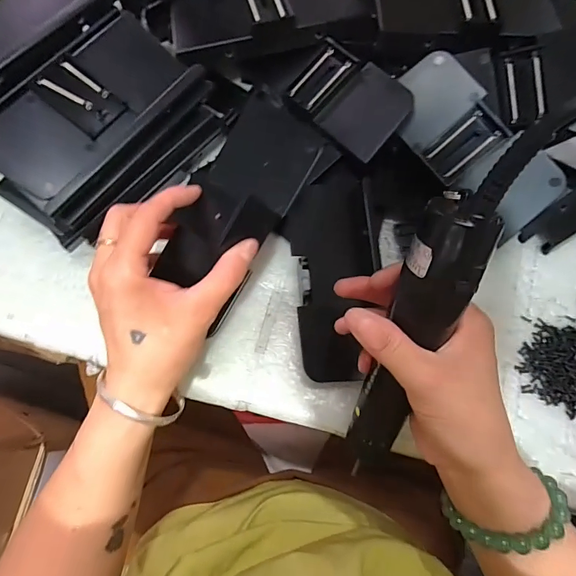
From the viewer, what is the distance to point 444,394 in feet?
0.653

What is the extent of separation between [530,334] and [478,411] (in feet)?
0.569

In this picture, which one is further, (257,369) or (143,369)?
(257,369)

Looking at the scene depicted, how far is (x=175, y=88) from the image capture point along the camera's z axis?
31.1 centimetres

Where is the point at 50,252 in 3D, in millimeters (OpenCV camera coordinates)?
(-211, -32, 350)

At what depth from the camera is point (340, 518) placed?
34.5cm

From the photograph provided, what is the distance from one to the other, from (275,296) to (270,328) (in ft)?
0.094

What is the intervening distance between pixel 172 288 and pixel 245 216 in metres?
0.063

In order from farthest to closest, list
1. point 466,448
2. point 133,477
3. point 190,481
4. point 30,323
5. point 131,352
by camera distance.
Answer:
point 190,481, point 30,323, point 133,477, point 131,352, point 466,448

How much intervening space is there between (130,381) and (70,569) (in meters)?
0.122

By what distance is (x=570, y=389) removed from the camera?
317mm

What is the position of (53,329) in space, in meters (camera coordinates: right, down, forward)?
(-0.202, 0.036, 0.337)

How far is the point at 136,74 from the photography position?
0.322m

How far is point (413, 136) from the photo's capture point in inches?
13.62

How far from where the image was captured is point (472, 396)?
203 millimetres

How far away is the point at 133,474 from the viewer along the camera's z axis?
25.6cm

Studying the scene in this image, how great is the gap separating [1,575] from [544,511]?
0.330 m

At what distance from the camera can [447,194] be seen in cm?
19.5

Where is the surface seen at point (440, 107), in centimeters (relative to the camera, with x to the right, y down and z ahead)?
(12.9, -15.3, 33.2)

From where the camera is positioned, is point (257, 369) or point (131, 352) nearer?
point (131, 352)

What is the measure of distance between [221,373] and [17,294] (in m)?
0.194

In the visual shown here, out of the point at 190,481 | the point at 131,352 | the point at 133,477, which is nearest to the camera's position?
the point at 131,352

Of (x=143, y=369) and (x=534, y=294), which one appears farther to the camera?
(x=534, y=294)
